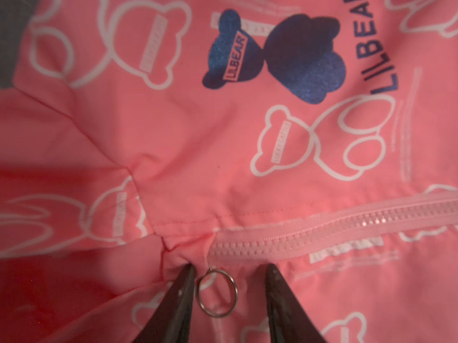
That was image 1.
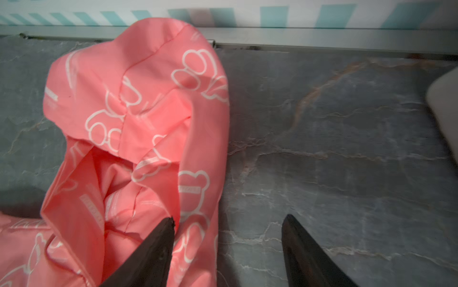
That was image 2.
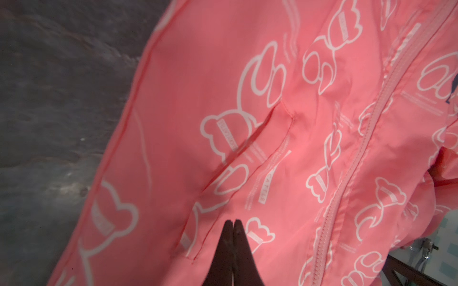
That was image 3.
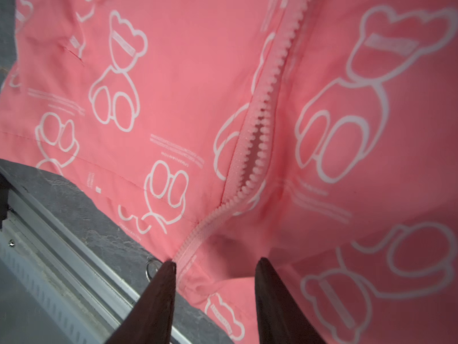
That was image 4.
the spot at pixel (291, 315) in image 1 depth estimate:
0.06 meters
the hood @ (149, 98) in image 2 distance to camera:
0.13 meters
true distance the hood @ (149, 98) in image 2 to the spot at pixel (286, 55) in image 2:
0.14 meters
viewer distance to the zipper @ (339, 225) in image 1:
0.10 meters
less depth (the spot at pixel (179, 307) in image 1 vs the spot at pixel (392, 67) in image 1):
the spot at pixel (179, 307) in image 1
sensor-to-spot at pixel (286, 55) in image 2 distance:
0.17 meters
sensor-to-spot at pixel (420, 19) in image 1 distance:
0.09 meters
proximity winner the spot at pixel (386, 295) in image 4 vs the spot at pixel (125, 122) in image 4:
the spot at pixel (386, 295) in image 4
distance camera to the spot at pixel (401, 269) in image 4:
0.09 meters
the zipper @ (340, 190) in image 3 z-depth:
0.16 meters
